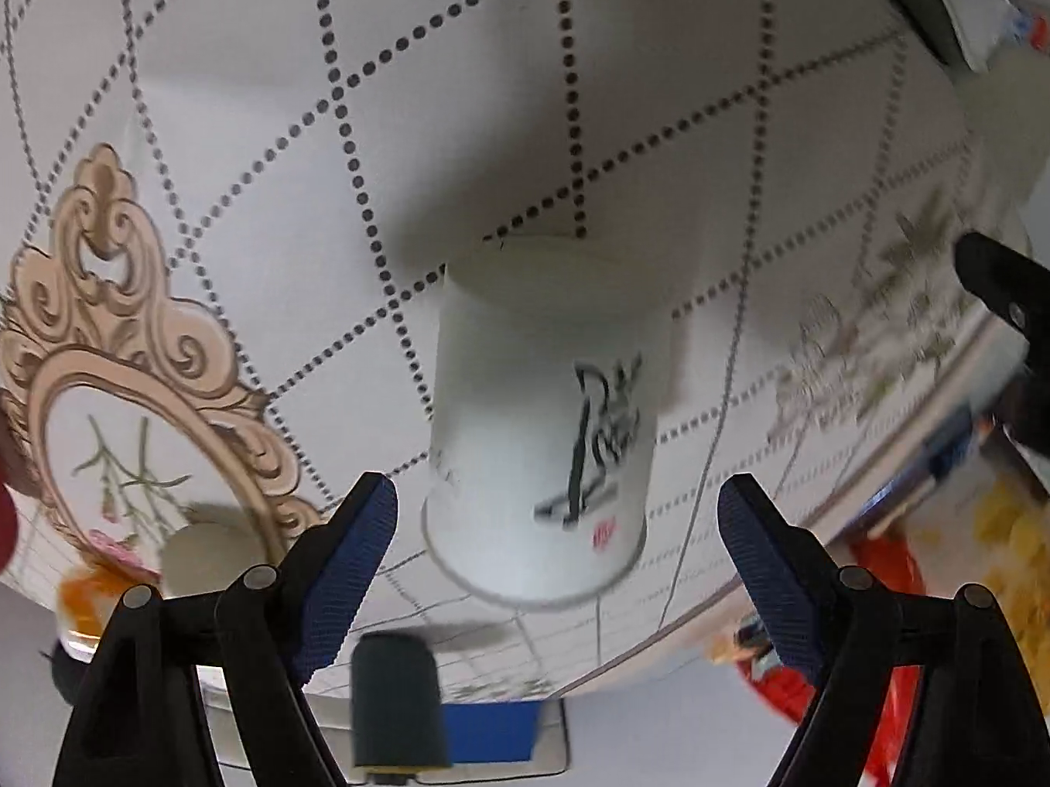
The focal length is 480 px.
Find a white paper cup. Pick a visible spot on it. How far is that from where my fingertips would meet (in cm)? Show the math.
Where the fingertips would meet: at (559, 483), depth ≈ 12.9 cm
White paper cup: at (552, 367), depth ≈ 9.4 cm
Ahead = object depth - fingertip depth = 9.4 - 12.9 = -3.5 cm
Right of the fingertips ≈ -0.2 cm
Down from the fingertips ≈ -3.3 cm
Distance = √(ahead² + right² + down²) = √((-3.5)² + (-0.2)² + (-3.3)²) = 4.8 cm
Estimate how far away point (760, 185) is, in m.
0.135
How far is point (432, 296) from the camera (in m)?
0.138
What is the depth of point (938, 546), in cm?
34.5
